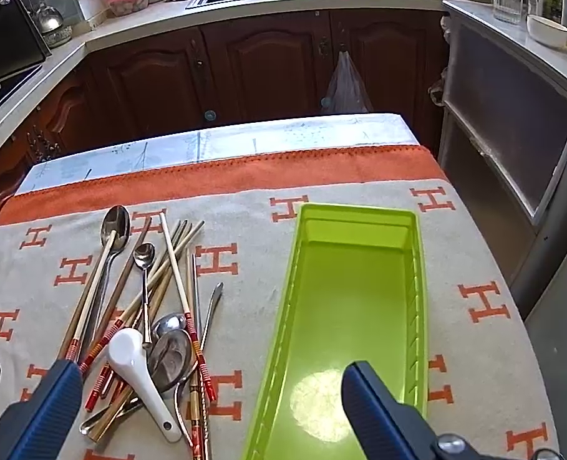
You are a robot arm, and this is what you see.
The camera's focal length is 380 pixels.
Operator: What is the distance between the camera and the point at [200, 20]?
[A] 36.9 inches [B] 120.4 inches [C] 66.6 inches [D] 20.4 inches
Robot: A
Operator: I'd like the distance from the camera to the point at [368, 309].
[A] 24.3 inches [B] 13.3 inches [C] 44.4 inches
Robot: B
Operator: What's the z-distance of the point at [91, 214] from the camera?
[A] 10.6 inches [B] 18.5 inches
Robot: B
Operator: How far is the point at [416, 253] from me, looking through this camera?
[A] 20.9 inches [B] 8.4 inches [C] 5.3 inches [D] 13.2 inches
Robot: D
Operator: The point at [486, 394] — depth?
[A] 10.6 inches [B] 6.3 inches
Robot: A
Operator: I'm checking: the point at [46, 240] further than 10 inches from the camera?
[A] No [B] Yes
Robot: B
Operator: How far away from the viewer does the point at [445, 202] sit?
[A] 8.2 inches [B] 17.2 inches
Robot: B
